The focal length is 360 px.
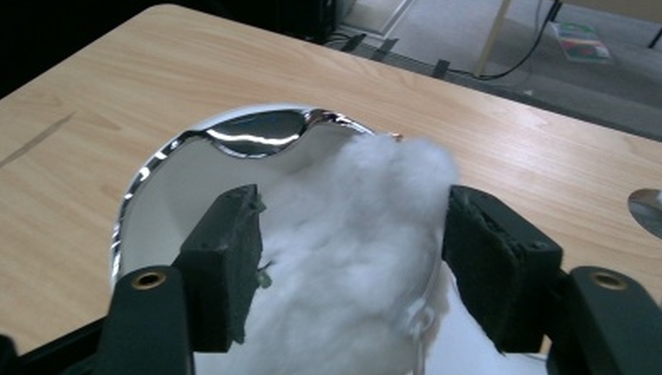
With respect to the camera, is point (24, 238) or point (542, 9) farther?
point (542, 9)

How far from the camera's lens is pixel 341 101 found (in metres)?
0.340

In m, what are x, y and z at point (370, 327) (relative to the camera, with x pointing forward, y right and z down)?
(0.094, 0.010, 0.036)

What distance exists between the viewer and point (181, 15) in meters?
0.430

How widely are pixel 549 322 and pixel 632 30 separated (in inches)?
86.83

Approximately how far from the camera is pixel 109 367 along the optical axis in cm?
4.7

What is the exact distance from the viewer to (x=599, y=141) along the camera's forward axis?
1.042ft

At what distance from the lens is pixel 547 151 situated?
308 mm

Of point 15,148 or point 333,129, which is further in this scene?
point 15,148

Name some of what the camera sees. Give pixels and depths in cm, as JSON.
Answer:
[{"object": "white fluffy wad", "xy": [351, 243], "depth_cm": 10.9}]

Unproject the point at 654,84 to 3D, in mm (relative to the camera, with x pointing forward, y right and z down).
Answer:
(1433, 1253, -398)

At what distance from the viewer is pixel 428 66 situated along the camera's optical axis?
1468 millimetres

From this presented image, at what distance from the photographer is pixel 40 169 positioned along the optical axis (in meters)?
0.280

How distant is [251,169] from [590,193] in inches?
10.51

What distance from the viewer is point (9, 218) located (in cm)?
25.3

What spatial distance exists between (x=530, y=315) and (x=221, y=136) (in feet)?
0.398

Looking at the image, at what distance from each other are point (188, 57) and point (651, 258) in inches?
16.89

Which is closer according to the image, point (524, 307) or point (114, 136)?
point (524, 307)
